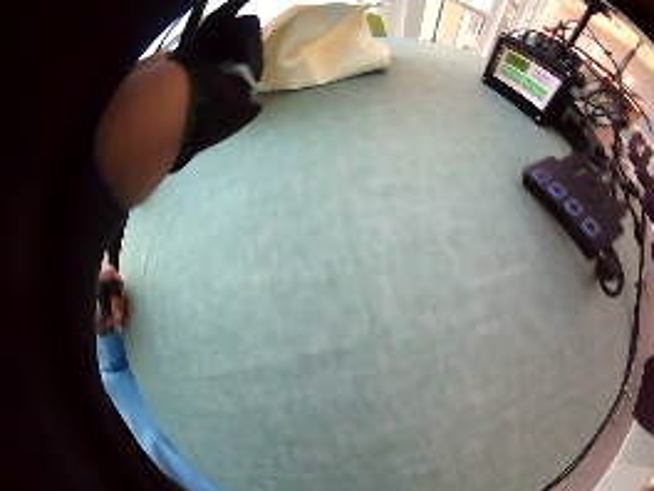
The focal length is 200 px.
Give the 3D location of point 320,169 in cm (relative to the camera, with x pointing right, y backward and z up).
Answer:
(-0.7, -15.2, 5.8)

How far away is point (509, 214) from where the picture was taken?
0.099 metres

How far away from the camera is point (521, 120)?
0.131m

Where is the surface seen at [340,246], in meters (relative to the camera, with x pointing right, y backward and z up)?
(0.008, -0.123, -0.001)

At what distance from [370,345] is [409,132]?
167 millimetres

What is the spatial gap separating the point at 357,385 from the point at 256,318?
0.241 ft

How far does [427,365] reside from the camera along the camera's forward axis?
0.085 meters

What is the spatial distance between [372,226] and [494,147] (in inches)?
5.44

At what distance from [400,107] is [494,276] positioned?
7.02 inches

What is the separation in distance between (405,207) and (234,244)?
0.125m

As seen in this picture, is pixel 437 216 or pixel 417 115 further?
pixel 417 115

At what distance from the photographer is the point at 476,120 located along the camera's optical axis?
14.0cm

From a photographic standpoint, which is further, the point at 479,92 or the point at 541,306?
the point at 479,92

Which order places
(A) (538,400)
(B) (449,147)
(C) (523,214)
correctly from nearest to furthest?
(A) (538,400) < (C) (523,214) < (B) (449,147)

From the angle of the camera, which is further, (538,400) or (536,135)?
(536,135)

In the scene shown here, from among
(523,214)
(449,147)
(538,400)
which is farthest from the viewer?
(449,147)

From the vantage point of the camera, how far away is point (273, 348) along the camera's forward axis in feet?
0.372

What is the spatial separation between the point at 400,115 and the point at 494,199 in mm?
118

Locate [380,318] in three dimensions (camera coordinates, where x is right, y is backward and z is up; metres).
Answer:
(0.028, -0.102, -0.040)

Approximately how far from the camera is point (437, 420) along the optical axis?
0.234ft

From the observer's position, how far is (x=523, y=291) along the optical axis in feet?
0.260

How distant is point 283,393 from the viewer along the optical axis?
10.2 cm

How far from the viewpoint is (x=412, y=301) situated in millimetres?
100
